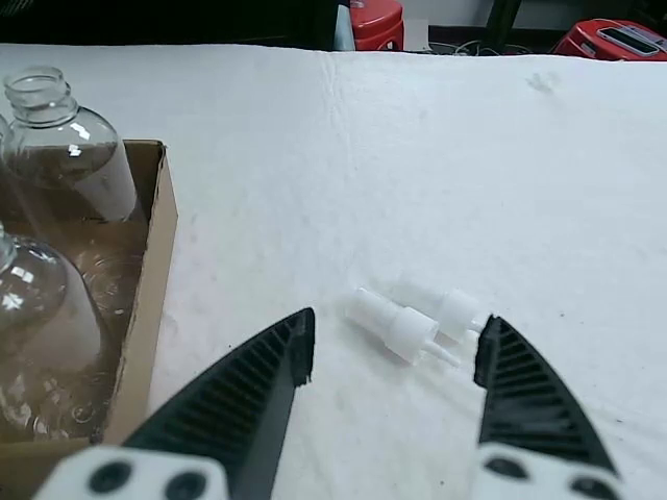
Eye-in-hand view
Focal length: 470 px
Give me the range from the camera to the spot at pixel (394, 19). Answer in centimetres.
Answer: approx. 133.4cm
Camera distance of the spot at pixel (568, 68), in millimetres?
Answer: approx. 464mm
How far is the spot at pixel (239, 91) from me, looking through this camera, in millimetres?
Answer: approx. 394mm
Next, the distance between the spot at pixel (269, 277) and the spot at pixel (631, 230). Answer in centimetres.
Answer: approx. 24.3cm
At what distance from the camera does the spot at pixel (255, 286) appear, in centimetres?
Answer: approx. 26.4cm
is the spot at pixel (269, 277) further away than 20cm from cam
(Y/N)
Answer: Y
